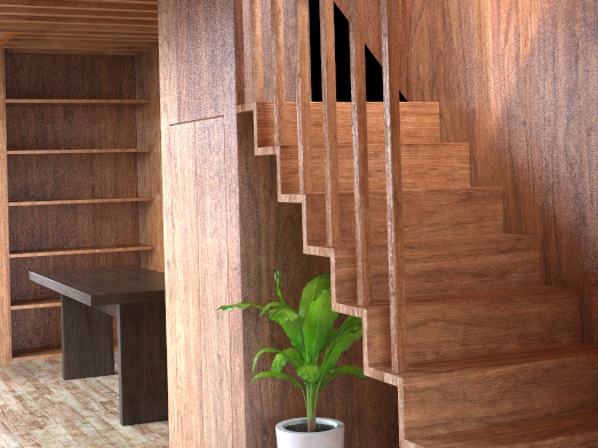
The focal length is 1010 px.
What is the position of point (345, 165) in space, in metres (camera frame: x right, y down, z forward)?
(0.18, -0.22, 3.81)

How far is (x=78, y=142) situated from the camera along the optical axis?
7.94 metres

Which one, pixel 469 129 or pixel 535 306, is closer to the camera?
pixel 535 306

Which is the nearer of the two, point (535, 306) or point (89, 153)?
point (535, 306)

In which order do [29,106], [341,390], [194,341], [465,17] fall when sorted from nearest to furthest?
1. [465,17]
2. [341,390]
3. [194,341]
4. [29,106]

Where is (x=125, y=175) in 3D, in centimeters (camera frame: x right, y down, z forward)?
(-140, -39, 812)

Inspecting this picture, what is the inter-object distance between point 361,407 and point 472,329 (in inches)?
44.5

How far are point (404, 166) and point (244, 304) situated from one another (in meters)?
0.81

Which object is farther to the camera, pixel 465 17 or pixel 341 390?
pixel 341 390

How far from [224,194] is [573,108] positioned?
4.80 ft

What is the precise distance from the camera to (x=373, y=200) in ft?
11.9

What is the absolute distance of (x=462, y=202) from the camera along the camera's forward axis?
3.79 metres

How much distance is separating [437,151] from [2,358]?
4507mm

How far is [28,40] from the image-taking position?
705cm

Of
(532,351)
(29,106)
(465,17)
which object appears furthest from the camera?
(29,106)

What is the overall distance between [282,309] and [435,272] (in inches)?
21.2

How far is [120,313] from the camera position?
17.7 ft

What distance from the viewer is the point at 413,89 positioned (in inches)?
173

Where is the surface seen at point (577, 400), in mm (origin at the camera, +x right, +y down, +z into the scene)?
(879, 554, 3271)

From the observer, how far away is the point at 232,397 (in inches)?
166

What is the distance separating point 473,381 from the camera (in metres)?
3.10

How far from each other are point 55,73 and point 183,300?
147 inches

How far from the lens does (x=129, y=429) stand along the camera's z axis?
536cm
